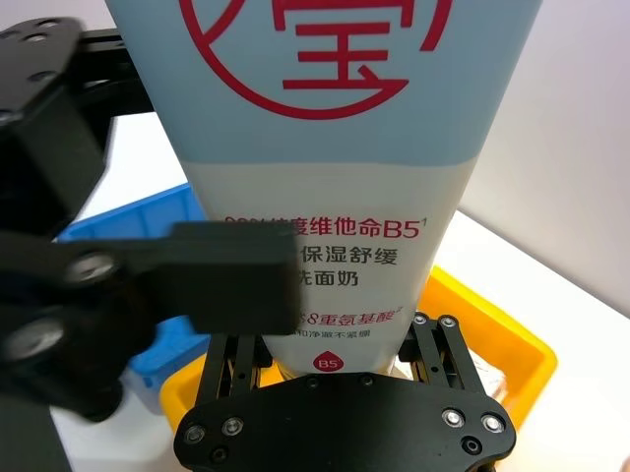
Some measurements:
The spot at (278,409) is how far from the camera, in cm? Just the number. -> 11.1
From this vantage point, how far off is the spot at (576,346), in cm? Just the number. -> 36.8
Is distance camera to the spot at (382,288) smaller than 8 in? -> Yes.
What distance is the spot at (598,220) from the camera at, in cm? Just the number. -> 38.0
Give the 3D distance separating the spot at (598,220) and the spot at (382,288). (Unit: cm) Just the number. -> 39.1
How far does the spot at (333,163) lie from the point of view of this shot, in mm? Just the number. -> 67
